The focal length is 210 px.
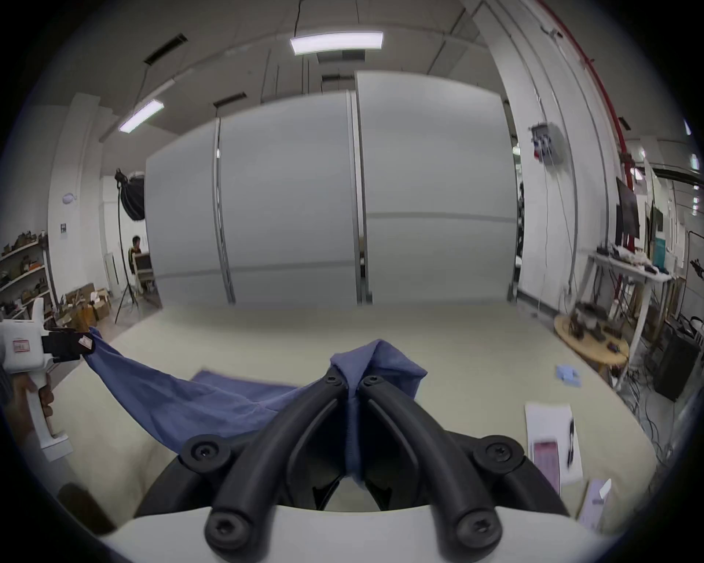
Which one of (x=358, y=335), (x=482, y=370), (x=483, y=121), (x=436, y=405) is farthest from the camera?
(x=483, y=121)

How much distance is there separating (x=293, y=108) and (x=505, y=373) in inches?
70.41

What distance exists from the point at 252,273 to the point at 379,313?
999 mm

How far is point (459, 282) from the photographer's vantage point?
1368 mm

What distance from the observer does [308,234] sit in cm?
131.5

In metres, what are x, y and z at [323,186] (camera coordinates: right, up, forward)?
(-0.176, 0.603, 1.227)

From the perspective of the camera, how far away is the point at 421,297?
1407 mm

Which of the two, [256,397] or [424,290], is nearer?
[256,397]

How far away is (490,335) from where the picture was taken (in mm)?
645

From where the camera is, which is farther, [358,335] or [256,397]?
[358,335]

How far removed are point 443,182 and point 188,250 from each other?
77.98 inches

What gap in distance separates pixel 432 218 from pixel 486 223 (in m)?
0.429

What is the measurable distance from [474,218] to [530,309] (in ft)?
4.459

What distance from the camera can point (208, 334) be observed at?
28.76 inches

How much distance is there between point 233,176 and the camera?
1208mm

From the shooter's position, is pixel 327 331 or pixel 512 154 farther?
pixel 512 154

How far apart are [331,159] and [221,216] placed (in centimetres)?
88.1

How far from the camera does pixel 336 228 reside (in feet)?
4.259

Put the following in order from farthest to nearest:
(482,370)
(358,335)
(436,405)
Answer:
(358,335)
(482,370)
(436,405)

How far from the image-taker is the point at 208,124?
1.064 meters

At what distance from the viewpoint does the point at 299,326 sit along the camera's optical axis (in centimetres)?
81.4

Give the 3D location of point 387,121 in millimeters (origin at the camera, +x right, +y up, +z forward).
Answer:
(228, 1038, 1083)

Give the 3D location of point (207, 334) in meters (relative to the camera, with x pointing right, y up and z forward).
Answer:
(-0.610, -0.221, 0.731)
